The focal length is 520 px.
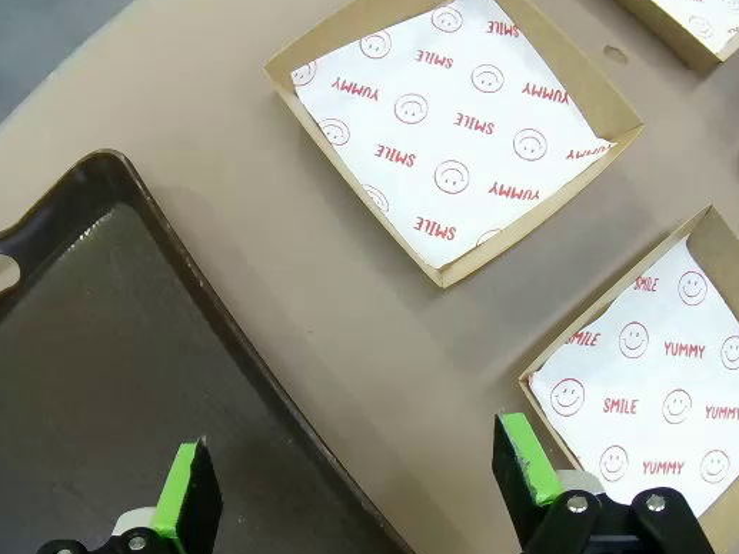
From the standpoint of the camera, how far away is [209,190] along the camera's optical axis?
26.4 cm

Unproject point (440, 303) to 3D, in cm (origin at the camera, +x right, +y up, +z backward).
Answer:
(3.4, -1.3, -24.4)

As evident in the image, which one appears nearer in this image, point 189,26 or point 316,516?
point 316,516

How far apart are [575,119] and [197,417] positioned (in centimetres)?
24.7

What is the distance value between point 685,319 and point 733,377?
4.6 centimetres

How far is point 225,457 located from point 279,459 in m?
0.028

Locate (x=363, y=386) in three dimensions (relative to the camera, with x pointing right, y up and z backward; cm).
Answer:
(-0.3, -5.2, -24.1)

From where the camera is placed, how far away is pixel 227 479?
0.773 ft

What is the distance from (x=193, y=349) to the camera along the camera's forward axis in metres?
0.247

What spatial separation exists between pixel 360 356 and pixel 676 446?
0.170 metres

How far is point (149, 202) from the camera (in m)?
0.236

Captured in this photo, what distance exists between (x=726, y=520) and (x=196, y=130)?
357 millimetres

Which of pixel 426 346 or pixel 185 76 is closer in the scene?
pixel 426 346

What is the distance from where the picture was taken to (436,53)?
26.1cm

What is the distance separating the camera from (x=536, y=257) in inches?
9.58

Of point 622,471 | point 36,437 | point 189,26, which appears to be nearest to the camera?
point 622,471

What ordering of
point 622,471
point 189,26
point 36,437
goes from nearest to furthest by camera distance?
point 622,471 → point 36,437 → point 189,26

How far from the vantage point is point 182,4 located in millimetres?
288

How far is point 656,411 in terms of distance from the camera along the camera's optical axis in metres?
0.226

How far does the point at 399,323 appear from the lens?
244 millimetres

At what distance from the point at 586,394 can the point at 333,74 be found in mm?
209

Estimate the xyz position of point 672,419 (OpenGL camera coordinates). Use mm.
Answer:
(154, -72, -225)

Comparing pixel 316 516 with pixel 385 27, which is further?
pixel 385 27
